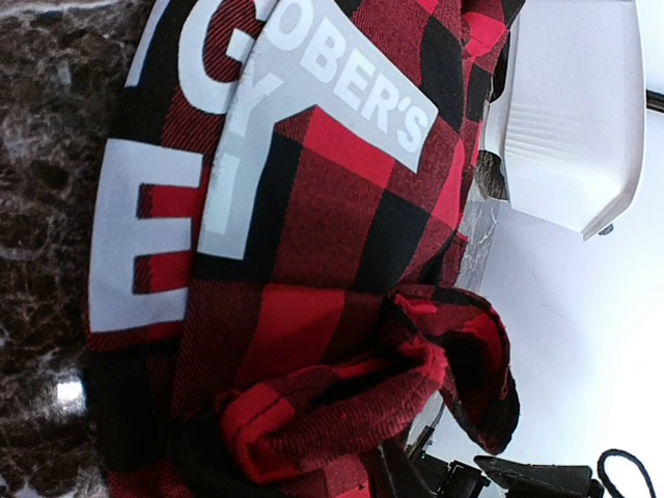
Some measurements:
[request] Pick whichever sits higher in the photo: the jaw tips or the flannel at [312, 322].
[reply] In the photo, the flannel at [312, 322] appears higher than the jaw tips.
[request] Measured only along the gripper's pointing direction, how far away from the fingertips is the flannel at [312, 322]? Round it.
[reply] 3 centimeters ahead.
